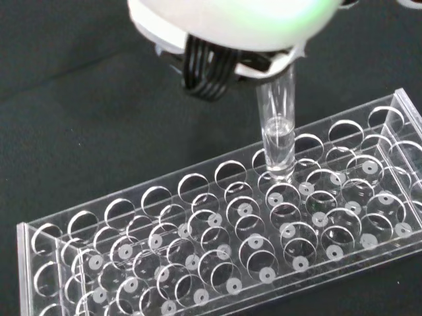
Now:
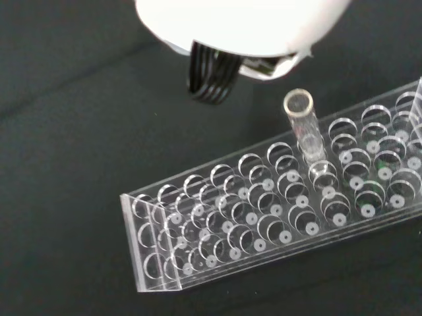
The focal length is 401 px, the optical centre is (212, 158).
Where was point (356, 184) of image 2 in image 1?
[319, 220]
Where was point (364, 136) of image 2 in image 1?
[328, 163]
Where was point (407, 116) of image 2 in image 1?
[377, 139]
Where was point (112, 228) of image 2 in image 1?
[8, 274]
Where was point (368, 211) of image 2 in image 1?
[334, 254]
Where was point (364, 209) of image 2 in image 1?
[329, 250]
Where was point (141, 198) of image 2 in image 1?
[46, 230]
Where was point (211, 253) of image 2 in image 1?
[137, 309]
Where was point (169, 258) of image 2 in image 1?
[78, 313]
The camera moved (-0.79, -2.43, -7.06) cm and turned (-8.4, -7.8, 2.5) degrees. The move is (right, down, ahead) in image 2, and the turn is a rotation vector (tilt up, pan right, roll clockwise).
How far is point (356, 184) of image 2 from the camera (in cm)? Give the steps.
Match in image 1: (319, 220)
Lens distortion: small
With the camera's turn undone = (319, 220) rotated by (8.4, 7.8, -2.5) degrees = (380, 156)
Parallax in y = 156 - 184 = -28 px
Pixels from centre = 156 - 158 = -2 px
Depth = (focal length * move down - pixels from centre * move ahead) / parallax = (401 * (-2.43) - (-2) * (-7.06)) / (-28) = (-974.43 - 14.12) / (-28) = -988.55 / (-28) = 35.3 cm
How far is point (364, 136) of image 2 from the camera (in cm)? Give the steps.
Match in image 1: (328, 163)
Lens distortion: small
With the camera's turn undone = (328, 163) rotated by (8.4, 7.8, -2.5) degrees = (390, 96)
Parallax in y = 96 - 136 = -40 px
Pixels from centre = 96 - 158 = -62 px
Depth = (focal length * move down - pixels from centre * move ahead) / parallax = (401 * (-2.43) - (-62) * (-7.06)) / (-40) = (-974.43 - 437.72) / (-40) = -1412.15 / (-40) = 35.3 cm
